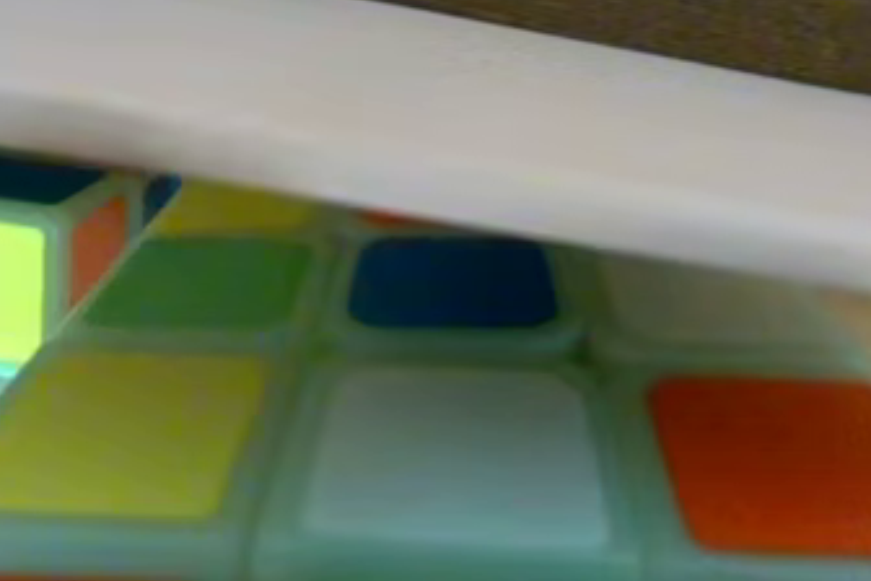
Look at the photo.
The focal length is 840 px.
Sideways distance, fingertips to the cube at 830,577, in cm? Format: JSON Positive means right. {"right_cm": 2.5}
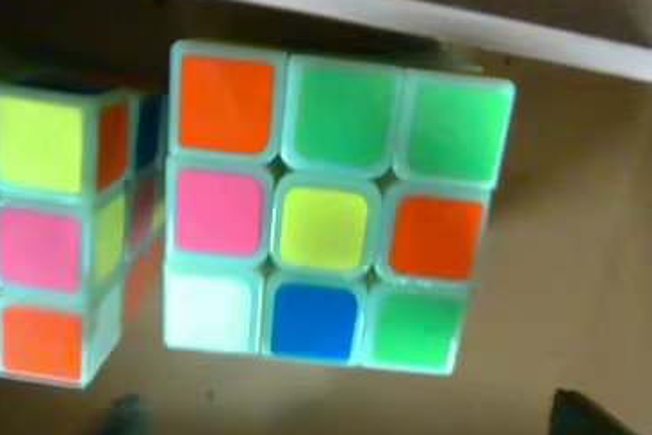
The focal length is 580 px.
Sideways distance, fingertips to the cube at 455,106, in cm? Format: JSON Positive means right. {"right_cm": 2.0}
